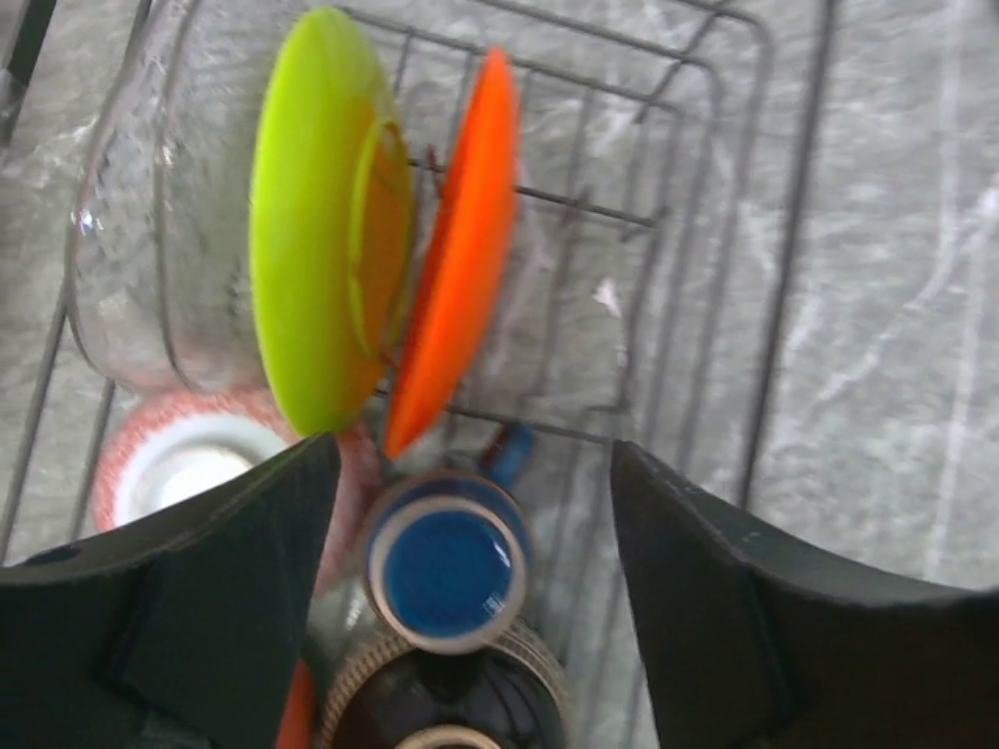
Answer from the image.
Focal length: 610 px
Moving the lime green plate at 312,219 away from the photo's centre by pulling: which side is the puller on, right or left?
left
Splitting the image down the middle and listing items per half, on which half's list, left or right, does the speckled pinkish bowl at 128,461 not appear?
right
